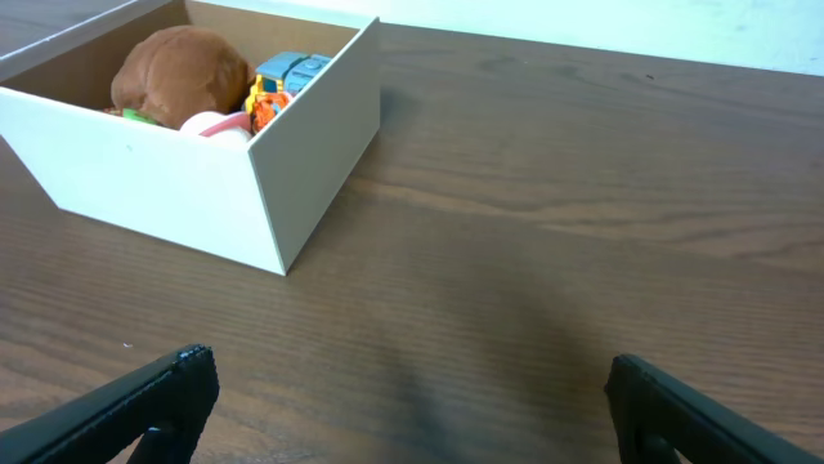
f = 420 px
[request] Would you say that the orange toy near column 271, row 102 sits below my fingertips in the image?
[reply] No.
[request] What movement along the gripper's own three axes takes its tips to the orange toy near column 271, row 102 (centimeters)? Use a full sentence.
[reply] The gripper-frame move from the fingertips to the orange toy near column 271, row 102 is 10.6 cm left, 2.8 cm up and 25.6 cm forward.
